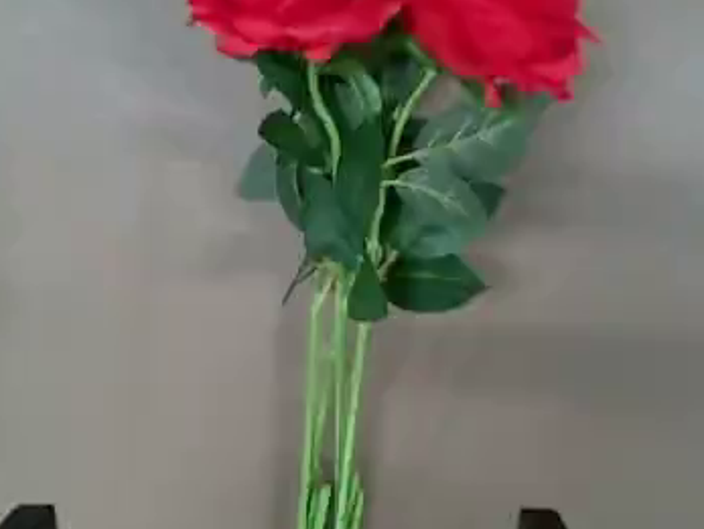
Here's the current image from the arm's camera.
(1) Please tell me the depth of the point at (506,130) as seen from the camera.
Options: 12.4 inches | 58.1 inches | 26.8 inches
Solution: 12.4 inches
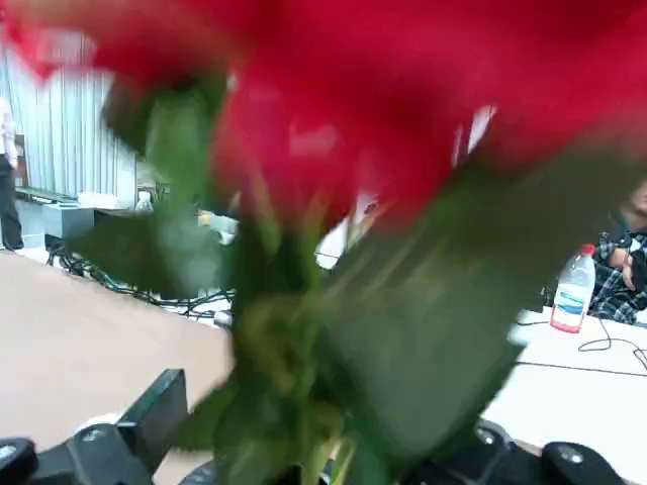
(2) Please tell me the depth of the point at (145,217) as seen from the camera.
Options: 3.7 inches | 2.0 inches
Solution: 3.7 inches
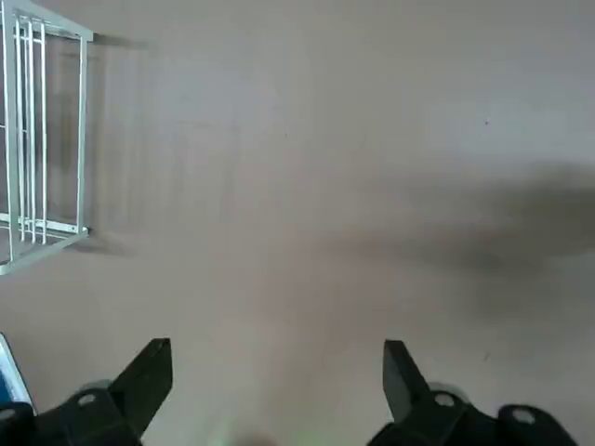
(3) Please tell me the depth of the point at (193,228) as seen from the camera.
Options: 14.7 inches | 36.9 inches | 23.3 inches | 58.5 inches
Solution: 23.3 inches
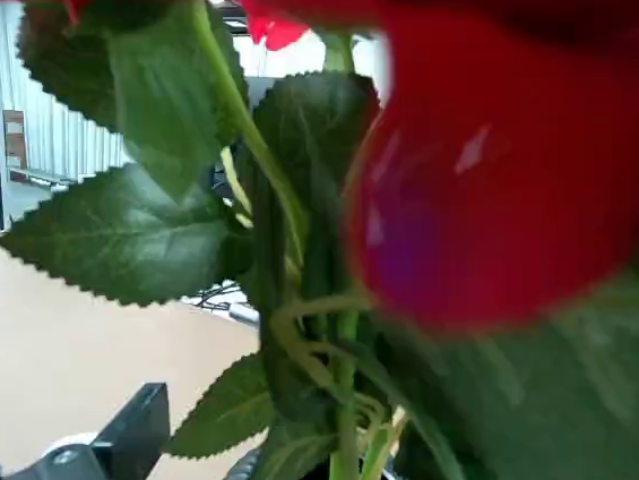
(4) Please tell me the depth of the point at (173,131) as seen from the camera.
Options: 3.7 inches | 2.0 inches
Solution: 3.7 inches
